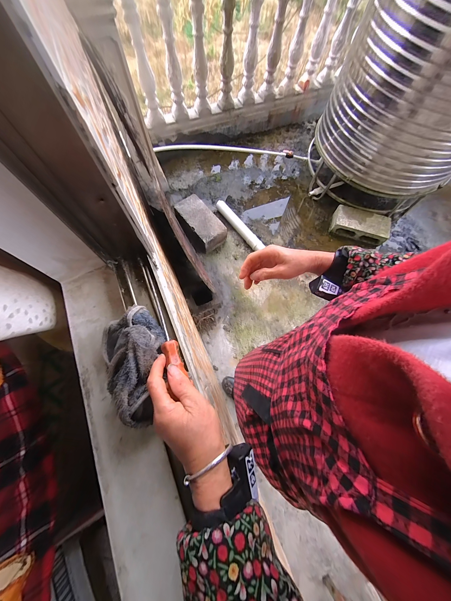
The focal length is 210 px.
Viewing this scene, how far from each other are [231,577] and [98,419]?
0.843 feet

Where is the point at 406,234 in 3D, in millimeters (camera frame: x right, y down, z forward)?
(1411, -513, 1649)

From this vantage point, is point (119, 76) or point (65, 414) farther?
point (119, 76)

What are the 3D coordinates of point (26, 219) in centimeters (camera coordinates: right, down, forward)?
(-25.1, -10.3, 26.8)

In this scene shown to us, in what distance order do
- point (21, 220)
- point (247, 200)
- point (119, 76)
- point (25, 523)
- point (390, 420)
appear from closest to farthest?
point (390, 420) → point (21, 220) → point (25, 523) → point (119, 76) → point (247, 200)

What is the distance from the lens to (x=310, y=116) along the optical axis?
75.40 inches

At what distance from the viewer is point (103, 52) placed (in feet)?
3.026

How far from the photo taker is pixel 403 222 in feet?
5.450

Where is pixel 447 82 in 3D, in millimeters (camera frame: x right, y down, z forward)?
(955, -941, 912)

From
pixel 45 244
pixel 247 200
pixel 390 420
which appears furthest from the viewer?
pixel 247 200

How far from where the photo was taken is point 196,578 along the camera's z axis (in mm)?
173

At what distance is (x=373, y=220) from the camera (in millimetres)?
1544

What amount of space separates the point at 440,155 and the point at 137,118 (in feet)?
5.605

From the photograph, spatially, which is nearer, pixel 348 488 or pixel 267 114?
pixel 348 488

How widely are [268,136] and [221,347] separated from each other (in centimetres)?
194.3

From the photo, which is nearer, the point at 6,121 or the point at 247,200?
the point at 6,121

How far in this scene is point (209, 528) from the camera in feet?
0.611

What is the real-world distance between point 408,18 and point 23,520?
187.0 cm

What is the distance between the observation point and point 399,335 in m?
0.201

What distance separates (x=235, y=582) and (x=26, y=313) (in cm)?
40.8

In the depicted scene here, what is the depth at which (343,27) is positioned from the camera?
1.453m

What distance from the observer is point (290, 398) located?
24.0cm

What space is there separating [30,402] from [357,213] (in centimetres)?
198.7
